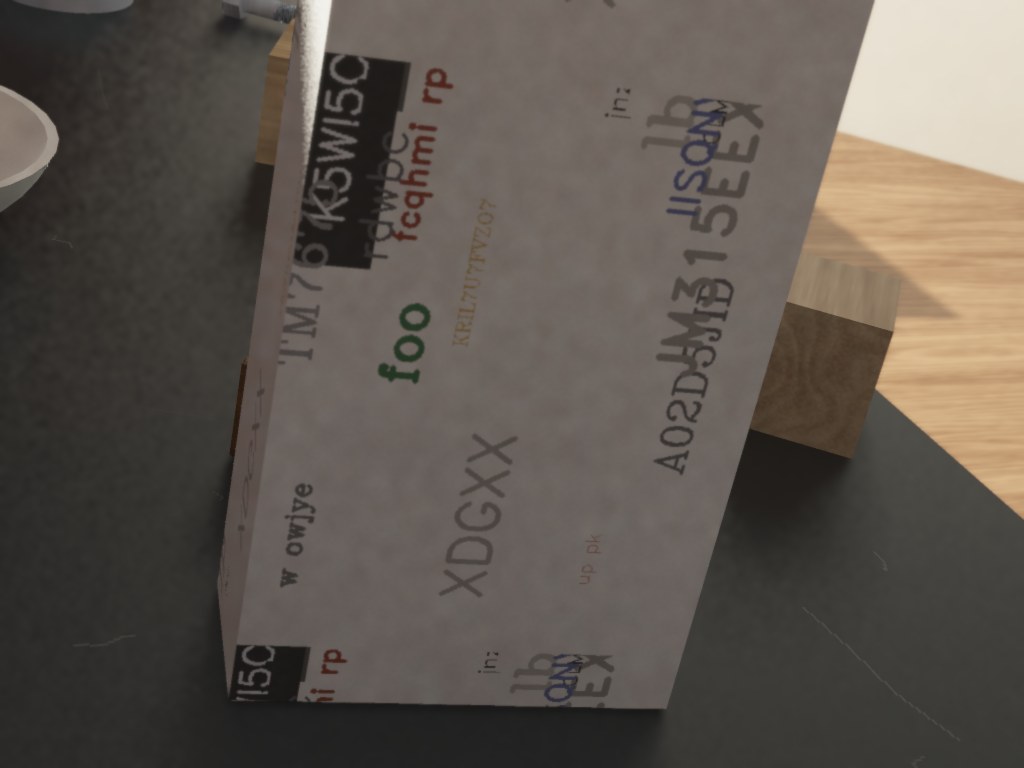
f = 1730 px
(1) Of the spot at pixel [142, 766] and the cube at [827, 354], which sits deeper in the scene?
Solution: The cube at [827, 354].
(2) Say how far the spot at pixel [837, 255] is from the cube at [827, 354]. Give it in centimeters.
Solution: 208.2 cm.
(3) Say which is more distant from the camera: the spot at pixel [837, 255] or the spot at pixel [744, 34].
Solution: The spot at pixel [837, 255].
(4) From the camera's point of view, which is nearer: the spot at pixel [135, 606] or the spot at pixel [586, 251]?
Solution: The spot at pixel [586, 251].
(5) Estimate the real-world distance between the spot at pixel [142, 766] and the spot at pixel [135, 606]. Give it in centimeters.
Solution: 4.7 cm.
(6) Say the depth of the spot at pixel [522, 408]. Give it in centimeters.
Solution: 30.5 cm.
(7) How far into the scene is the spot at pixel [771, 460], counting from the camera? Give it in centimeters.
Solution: 45.0 cm.
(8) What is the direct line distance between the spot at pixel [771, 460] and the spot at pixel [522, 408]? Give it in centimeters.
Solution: 16.0 cm.
